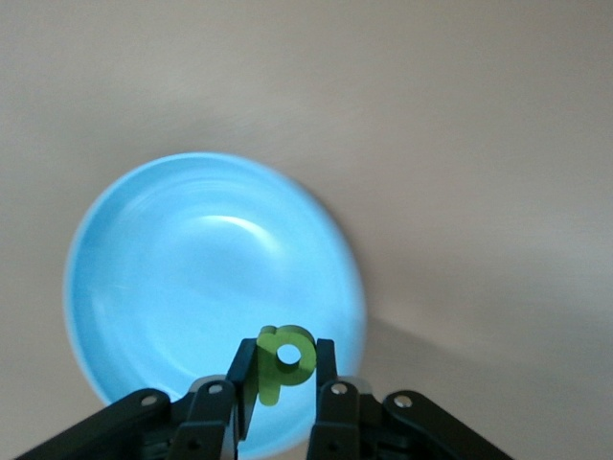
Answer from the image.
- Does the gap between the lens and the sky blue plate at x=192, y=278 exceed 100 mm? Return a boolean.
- True
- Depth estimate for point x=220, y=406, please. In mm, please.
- 108 mm
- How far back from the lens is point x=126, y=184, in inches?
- 9.5 in
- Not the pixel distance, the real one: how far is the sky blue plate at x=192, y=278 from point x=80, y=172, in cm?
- 11.8 cm
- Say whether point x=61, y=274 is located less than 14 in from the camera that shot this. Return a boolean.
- True
